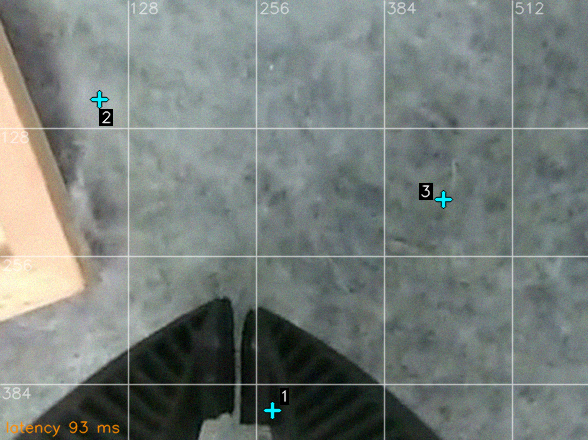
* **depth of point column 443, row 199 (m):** 0.130
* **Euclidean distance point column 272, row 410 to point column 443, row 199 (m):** 0.048
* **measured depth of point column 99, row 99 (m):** 0.128
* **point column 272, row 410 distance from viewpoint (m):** 0.110
